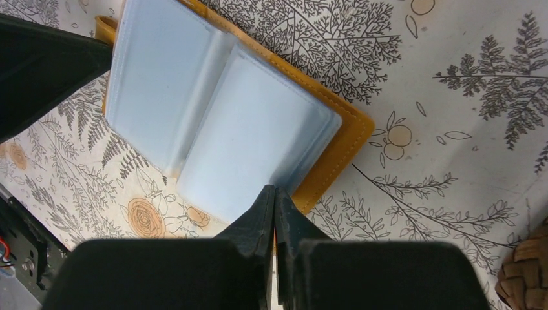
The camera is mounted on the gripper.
Between the point at <449, 150> and the point at <37, 165>, the object deeper in the scene is the point at <37, 165>.
From the viewpoint of this photo, the point at <73, 198> is 25.5 cm away.
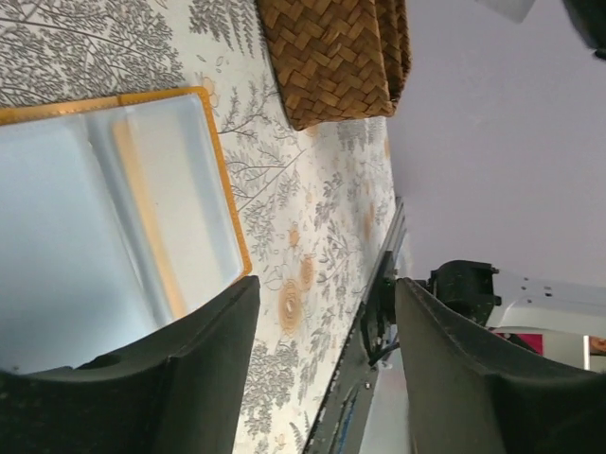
Between the point at <422, 420> and the point at <221, 210>, the object deeper in the scene is the point at <221, 210>.
From the viewpoint of this photo, the point at <99, 177> is 14.1 cm away.
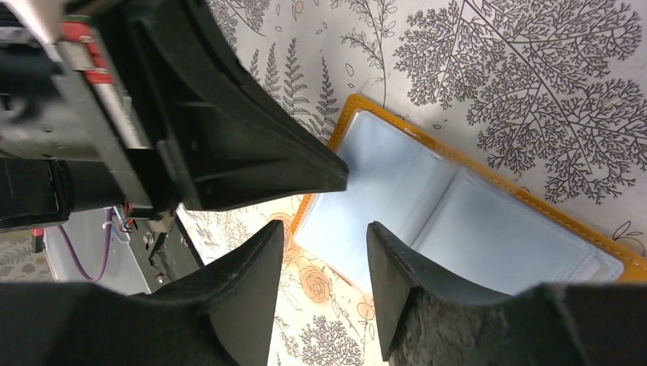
Between the point at <368, 302> and the point at <1, 120>, the object deeper in the scene is the point at <368, 302>.
From the viewpoint of this photo, the point at <326, 210> is 19.9 cm away.
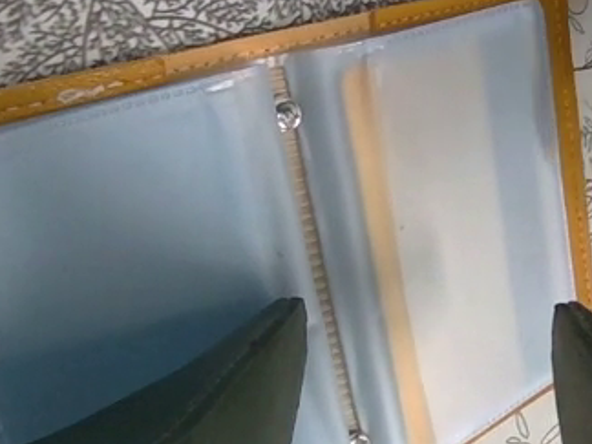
Between the point at <485, 300> and the point at <152, 271>, the object deeper in the scene is the point at <485, 300>.
From the viewpoint of this photo, the point at <326, 84> is 15.0 cm away.
